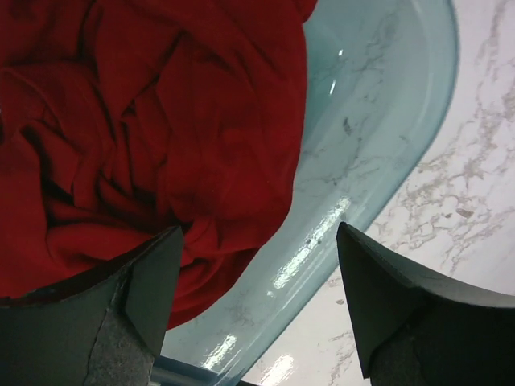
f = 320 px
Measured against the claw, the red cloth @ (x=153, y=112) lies left.
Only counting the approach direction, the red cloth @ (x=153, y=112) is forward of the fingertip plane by 6.8cm.
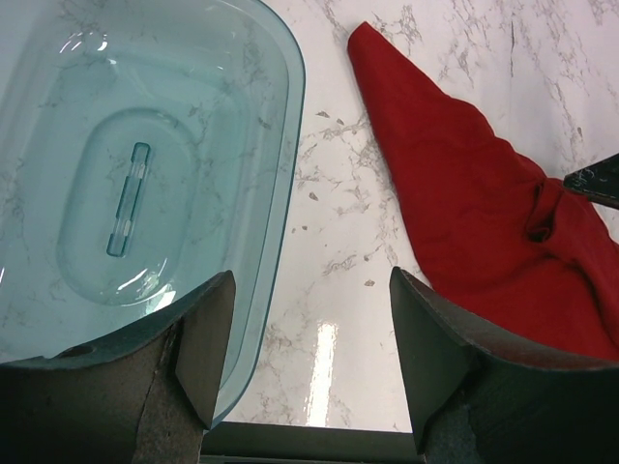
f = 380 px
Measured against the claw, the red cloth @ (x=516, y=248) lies right.
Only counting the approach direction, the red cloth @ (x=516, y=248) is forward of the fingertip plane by 16.2cm.
